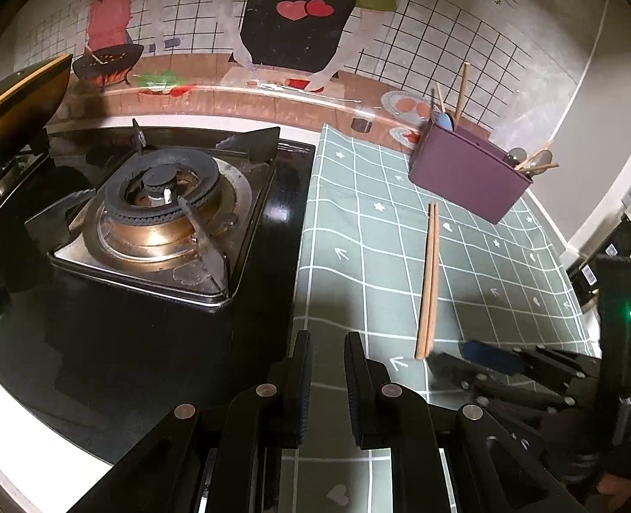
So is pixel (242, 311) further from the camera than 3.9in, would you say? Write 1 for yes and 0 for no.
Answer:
1
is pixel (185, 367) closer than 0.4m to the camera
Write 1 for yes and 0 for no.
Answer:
1
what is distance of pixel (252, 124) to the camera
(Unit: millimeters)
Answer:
about 398mm
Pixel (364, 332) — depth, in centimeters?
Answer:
about 19.6cm
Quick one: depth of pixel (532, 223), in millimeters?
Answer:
about 391mm
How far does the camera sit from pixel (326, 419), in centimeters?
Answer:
about 14.1cm
